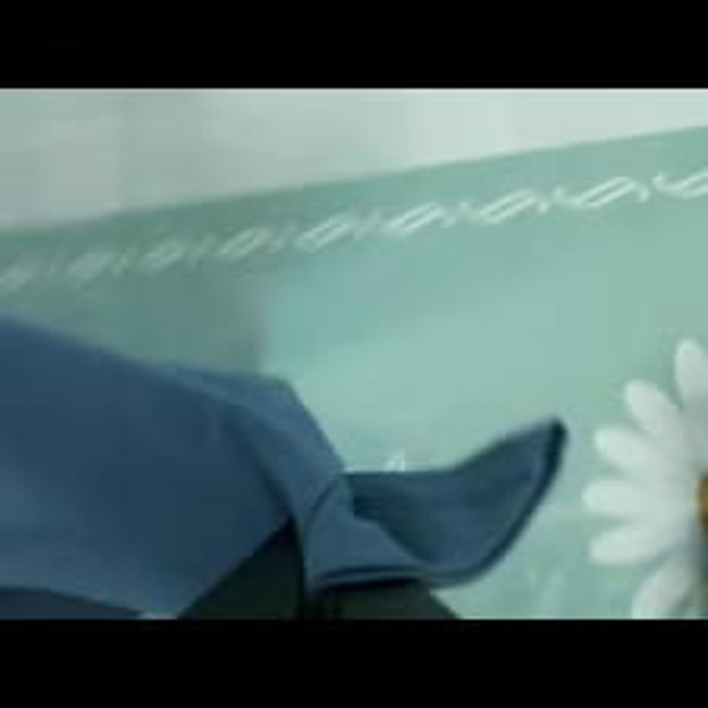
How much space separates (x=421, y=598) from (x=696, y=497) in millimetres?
194

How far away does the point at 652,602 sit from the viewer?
0.951ft

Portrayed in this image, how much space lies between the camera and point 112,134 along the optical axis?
12.69 inches

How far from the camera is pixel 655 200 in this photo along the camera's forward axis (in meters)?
0.276

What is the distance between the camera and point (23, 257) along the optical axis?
0.337 m

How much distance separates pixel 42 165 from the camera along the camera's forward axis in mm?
330

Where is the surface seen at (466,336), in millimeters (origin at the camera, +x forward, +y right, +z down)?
(297, 65, -23)

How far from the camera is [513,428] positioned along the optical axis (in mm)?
295

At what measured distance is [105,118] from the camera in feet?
1.058

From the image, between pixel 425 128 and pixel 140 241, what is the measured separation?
5.20 inches

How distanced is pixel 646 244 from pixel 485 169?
2.69 inches

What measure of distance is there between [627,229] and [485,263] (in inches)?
2.13

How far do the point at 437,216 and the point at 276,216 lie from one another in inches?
2.68

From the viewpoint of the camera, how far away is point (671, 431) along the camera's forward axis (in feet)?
0.926

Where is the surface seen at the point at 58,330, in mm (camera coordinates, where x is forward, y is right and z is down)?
(336, -116, -29)

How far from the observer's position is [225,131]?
12.27 inches

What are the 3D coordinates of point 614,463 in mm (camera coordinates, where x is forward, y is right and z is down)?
(288, 122, 28)
